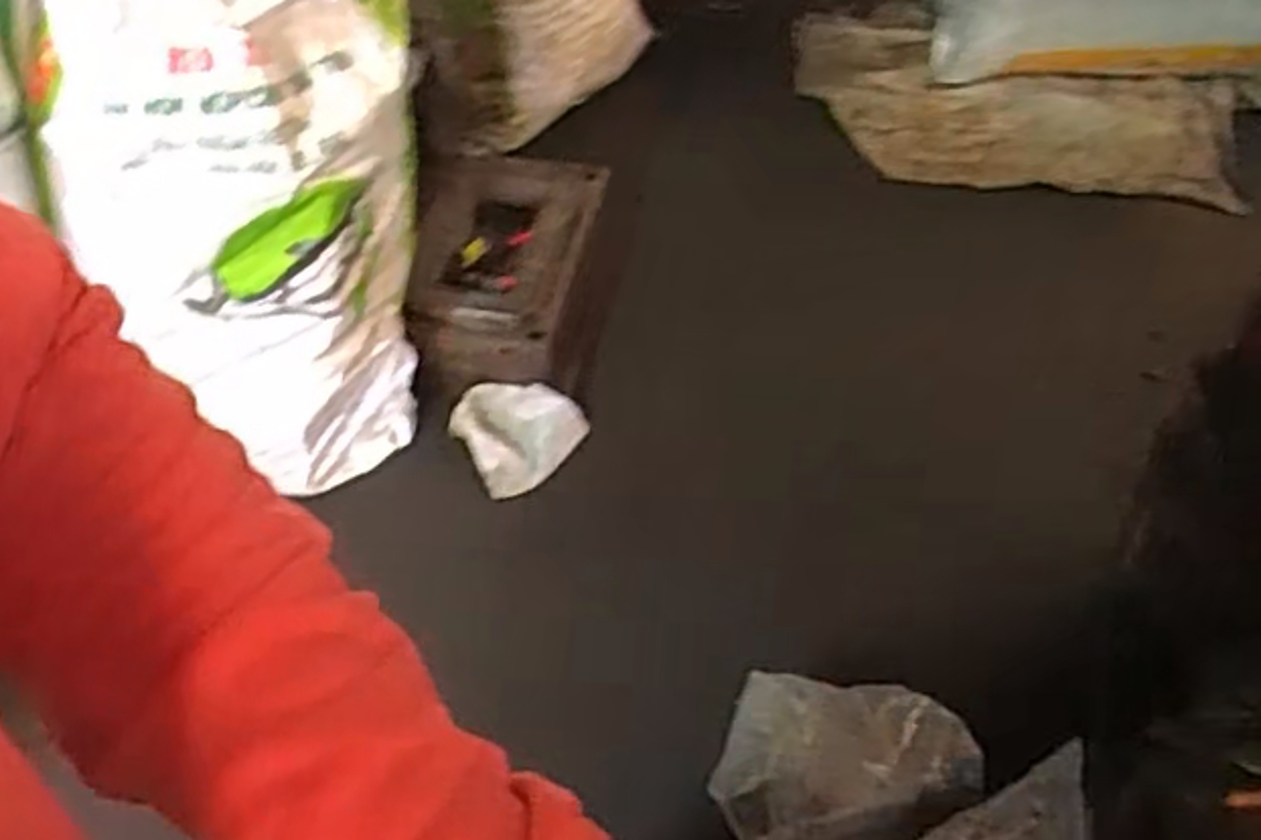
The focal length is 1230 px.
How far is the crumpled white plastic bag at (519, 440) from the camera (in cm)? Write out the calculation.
Opposite edges: (477, 471), (580, 406)
Real size ≈ 15.9 cm
Size in pixels = √((580 − 477)² + (471 − 406)²) = 122 px
Distance = focal length × real size ÷ size in pixels = 1230 × 15.9 ÷ 122 = 160.3 cm
